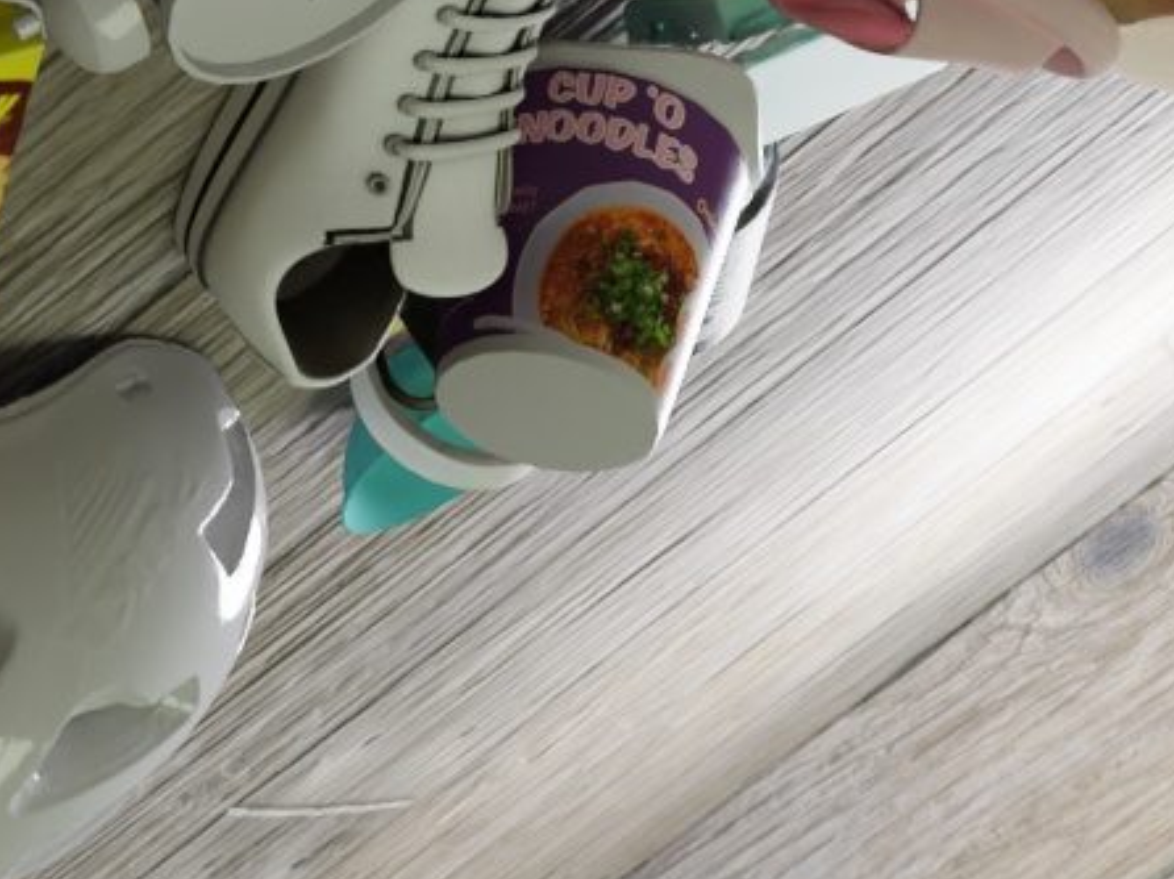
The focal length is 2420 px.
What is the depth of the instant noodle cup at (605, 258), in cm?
88.1
